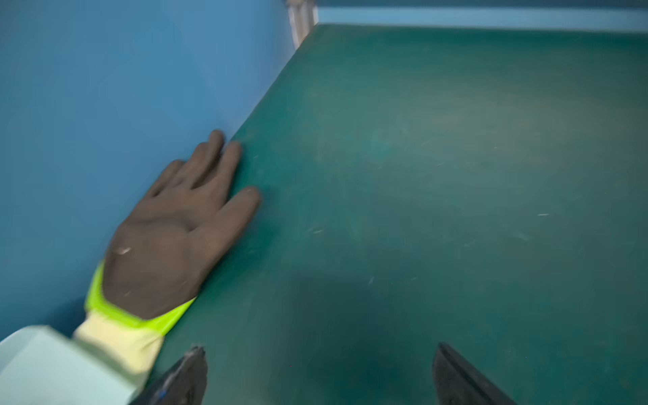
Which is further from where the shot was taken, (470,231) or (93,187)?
(93,187)

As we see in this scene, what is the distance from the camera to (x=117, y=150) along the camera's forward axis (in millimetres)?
214

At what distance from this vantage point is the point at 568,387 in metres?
0.125

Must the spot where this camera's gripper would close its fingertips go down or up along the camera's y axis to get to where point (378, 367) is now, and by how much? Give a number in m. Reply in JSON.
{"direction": "down", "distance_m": 0.041}

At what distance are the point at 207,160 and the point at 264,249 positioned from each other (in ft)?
0.388

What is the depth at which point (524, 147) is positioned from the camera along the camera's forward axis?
8.03 inches

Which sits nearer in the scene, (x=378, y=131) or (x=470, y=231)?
(x=470, y=231)

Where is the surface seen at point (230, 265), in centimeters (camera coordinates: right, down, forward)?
(-7.6, 4.3, 19.0)

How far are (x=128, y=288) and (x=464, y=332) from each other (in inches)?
9.69

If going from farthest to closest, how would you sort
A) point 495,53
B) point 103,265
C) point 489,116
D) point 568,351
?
1. point 495,53
2. point 489,116
3. point 103,265
4. point 568,351

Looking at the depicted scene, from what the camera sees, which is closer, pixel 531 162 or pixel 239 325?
pixel 239 325

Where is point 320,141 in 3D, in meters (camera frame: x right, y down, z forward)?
(-0.002, -0.069, 0.246)

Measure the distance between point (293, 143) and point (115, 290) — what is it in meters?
0.198

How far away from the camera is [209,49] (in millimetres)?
274

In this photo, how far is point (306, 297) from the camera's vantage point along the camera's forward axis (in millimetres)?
168

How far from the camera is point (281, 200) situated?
21.6cm

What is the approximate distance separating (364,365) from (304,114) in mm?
242

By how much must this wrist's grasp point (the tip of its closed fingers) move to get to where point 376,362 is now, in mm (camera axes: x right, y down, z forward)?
(34, 40, 48)

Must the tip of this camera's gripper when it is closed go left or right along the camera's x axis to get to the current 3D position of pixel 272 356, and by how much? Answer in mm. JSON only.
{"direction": "left", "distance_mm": 33}

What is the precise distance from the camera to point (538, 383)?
127mm

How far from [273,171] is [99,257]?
7.19 inches

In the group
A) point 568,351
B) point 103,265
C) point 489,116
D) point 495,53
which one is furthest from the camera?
point 495,53

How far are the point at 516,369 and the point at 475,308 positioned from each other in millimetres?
34

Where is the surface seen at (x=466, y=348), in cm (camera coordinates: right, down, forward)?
(8.9, 7.9, 13.9)

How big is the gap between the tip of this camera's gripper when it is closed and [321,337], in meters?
0.066

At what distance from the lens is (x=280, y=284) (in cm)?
17.6

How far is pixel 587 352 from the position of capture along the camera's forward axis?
130 millimetres
